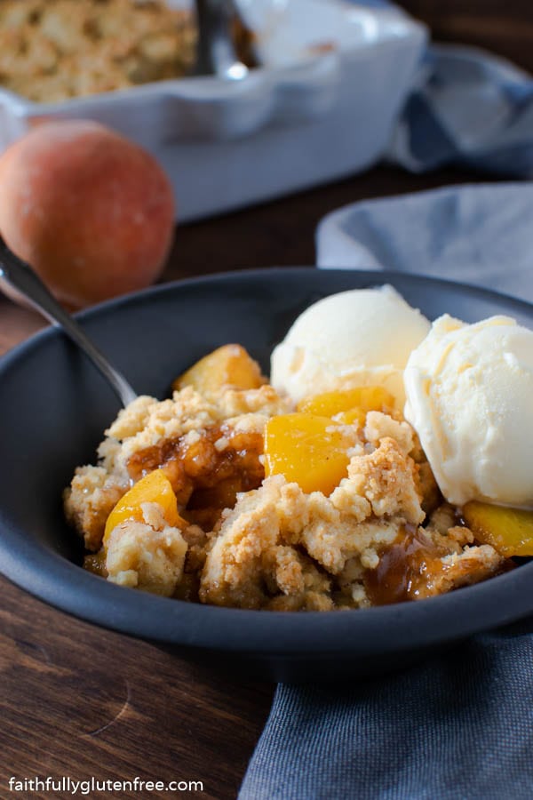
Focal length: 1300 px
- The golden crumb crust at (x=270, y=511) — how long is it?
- 4.4 inches.
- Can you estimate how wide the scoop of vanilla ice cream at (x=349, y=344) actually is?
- 2.0 inches.
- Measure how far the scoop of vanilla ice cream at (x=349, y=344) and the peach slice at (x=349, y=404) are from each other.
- 1.3 inches.
